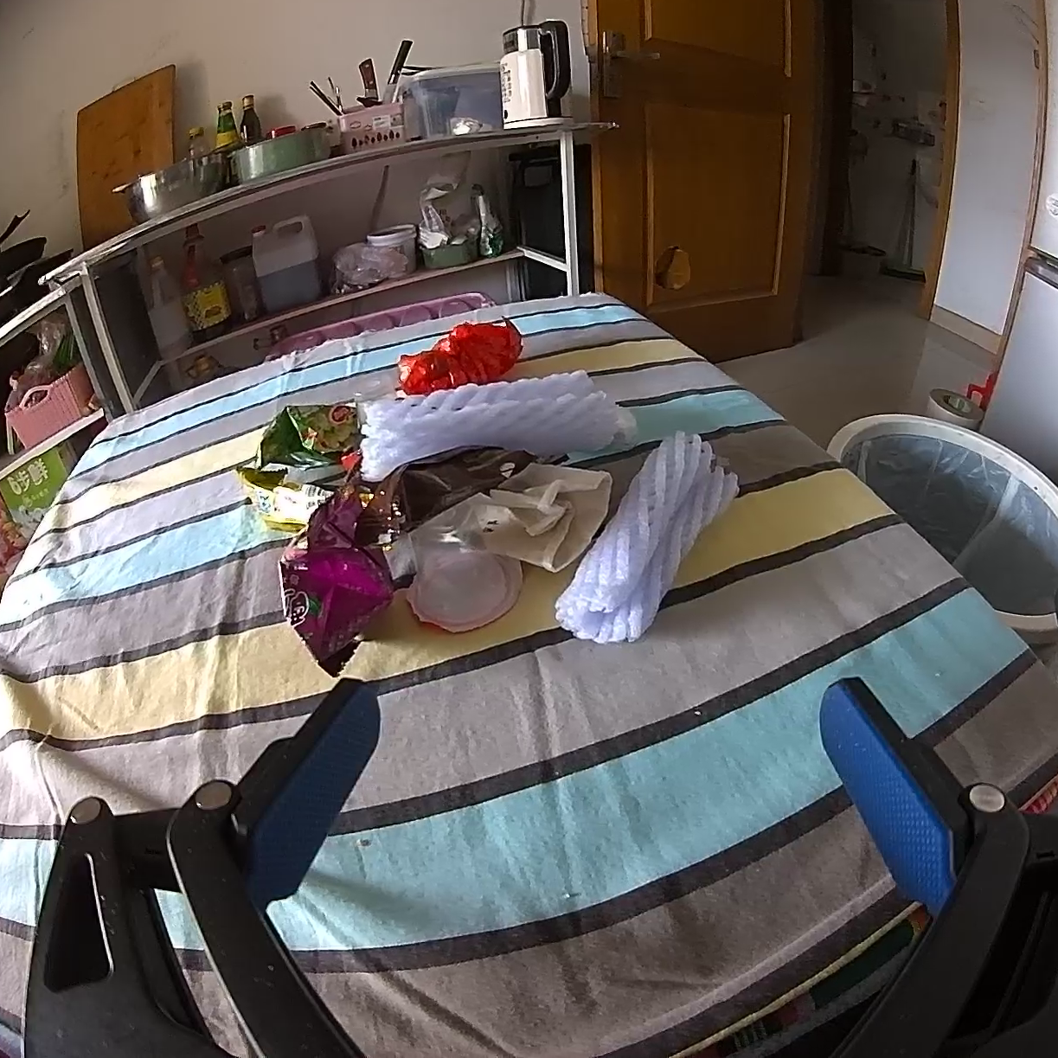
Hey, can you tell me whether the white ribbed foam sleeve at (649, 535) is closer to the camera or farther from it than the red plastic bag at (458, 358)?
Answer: Closer.
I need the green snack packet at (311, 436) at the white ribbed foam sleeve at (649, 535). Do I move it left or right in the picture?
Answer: Right.
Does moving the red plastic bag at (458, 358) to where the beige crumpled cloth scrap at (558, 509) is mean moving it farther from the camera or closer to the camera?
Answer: Closer.
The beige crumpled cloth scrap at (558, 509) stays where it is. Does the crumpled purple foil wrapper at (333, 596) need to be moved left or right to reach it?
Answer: Right.
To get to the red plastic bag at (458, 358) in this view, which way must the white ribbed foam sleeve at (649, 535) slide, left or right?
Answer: Left.
